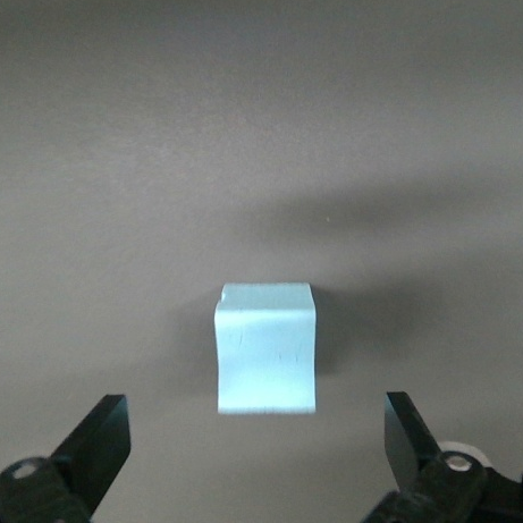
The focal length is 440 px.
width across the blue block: 0.054 m
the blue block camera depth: 0.242 m
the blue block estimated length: 0.079 m
